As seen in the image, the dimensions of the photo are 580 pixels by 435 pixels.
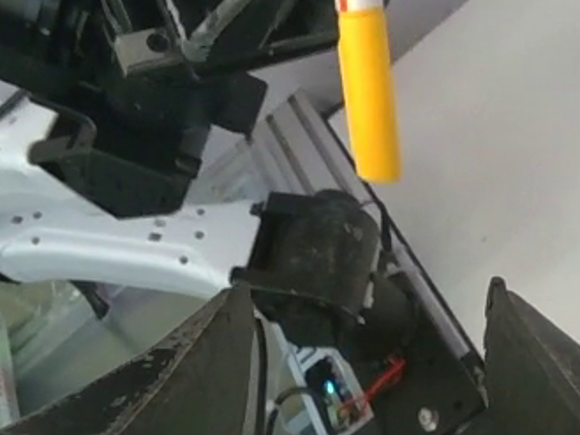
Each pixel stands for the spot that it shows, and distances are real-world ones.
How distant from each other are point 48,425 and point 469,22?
2.163 feet

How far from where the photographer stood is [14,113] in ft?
1.359

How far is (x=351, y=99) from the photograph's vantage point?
18.1 cm

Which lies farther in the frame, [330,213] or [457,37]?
[457,37]

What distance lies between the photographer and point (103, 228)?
50.1 cm

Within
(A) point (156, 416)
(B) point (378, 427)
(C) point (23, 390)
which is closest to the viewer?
(A) point (156, 416)

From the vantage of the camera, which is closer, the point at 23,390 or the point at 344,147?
the point at 344,147

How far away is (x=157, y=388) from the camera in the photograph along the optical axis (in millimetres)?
96

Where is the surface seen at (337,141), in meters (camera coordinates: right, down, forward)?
(0.046, -0.071, 0.712)

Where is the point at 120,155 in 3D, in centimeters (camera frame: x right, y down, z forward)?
(-7.1, -2.6, 33.4)

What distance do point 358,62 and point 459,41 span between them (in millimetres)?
538

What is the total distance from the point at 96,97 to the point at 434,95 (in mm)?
402

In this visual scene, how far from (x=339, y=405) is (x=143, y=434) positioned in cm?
49.0

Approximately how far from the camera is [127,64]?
20.9 centimetres

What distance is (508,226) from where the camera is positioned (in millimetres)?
545

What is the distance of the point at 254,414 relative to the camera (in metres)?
0.607

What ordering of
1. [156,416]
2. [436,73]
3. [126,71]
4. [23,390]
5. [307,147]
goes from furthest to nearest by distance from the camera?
1. [23,390]
2. [307,147]
3. [436,73]
4. [126,71]
5. [156,416]

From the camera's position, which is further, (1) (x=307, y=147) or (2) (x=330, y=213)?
(1) (x=307, y=147)

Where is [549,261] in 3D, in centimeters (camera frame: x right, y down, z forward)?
(18.0, 3.1, 50.9)

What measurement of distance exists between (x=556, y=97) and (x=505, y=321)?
0.495 metres

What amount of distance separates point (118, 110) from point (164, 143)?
0.025 meters

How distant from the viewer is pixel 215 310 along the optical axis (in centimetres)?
12.9

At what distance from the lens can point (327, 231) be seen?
0.462 metres
